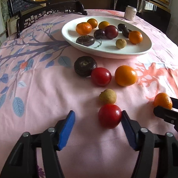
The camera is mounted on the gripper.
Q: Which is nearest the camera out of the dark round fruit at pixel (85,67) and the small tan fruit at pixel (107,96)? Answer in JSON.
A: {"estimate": "small tan fruit"}
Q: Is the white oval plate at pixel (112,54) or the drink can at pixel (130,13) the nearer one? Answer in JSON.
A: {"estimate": "white oval plate"}
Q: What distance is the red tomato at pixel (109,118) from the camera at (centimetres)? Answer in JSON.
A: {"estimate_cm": 10.3}
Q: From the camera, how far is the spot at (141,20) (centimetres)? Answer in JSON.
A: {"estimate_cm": 40.6}
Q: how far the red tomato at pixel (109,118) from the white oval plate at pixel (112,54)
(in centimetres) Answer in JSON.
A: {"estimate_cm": 10.5}
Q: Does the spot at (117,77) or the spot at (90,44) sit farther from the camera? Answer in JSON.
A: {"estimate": "spot at (90,44)"}
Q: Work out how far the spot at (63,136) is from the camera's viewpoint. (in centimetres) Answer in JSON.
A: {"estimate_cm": 7.4}
